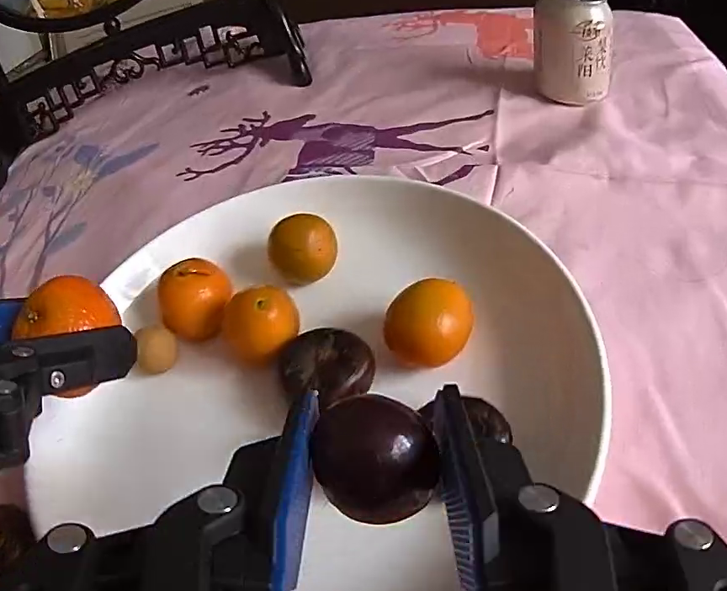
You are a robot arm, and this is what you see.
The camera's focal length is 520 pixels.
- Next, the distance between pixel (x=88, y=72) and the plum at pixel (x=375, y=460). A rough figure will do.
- Approximately 558 mm
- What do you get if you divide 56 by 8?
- 7
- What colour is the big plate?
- The plate is white.
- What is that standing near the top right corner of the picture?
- A drink can
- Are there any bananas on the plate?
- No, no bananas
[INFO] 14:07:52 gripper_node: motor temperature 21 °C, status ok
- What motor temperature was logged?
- 21 °C
